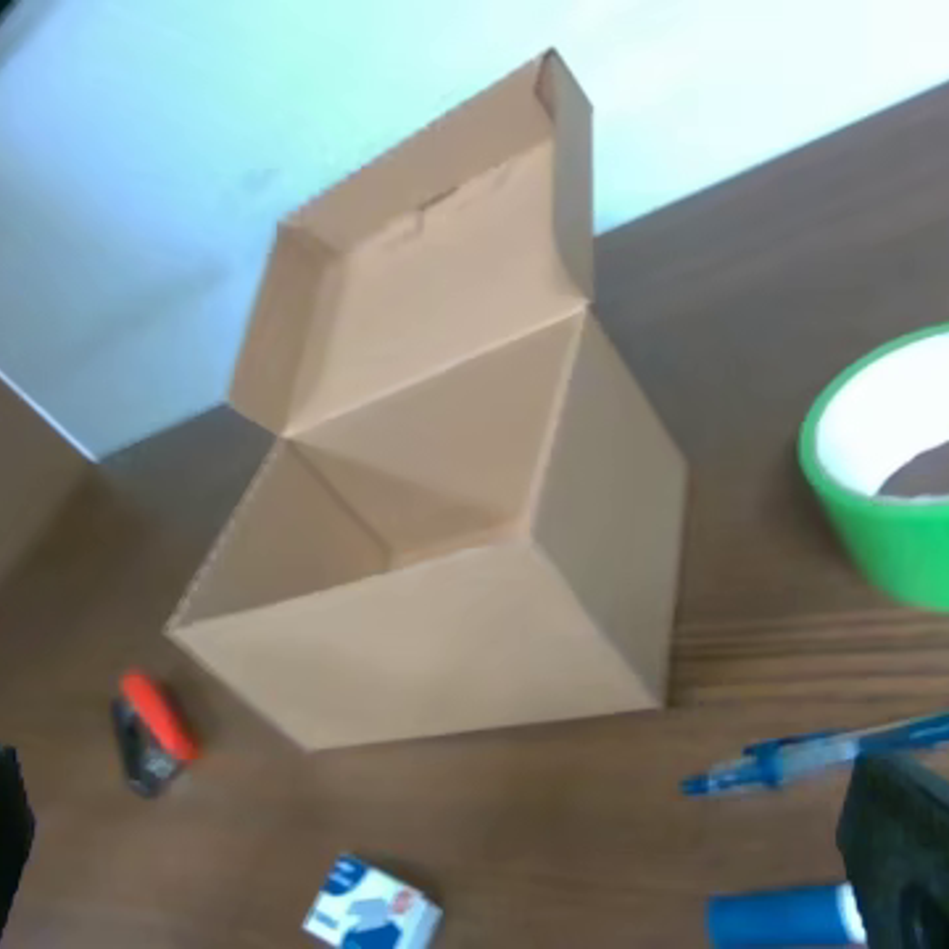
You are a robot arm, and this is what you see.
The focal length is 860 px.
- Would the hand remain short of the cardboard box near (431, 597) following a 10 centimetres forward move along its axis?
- Yes
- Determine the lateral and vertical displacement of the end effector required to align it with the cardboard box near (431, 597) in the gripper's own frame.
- 0.4 centimetres left, 9.4 centimetres down
